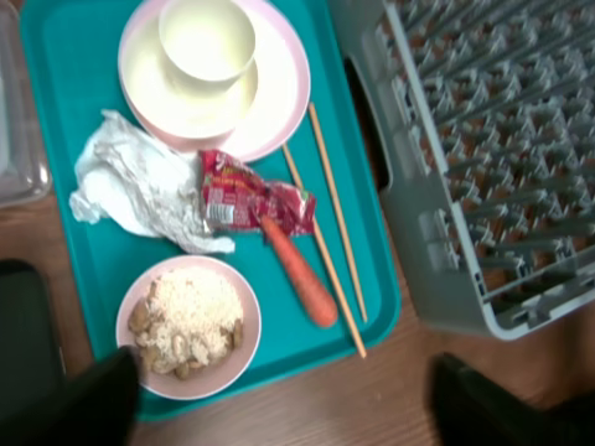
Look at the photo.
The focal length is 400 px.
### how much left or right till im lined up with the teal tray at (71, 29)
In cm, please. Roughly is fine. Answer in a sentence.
My estimate is 20 centimetres left.

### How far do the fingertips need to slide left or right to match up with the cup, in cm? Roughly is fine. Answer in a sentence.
It comes to 6 centimetres left.

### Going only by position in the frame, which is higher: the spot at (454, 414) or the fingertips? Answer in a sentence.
The fingertips are higher in the frame.

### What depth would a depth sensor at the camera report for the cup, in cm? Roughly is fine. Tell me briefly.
Around 32 centimetres.

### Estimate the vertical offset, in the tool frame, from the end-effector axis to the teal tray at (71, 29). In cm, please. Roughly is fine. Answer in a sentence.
Shift 7 centimetres up.

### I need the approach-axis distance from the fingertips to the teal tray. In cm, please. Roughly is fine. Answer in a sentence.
That'd be 35 centimetres.

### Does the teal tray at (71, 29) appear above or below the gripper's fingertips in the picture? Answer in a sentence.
In the picture, the teal tray at (71, 29) is above the gripper's fingertips.

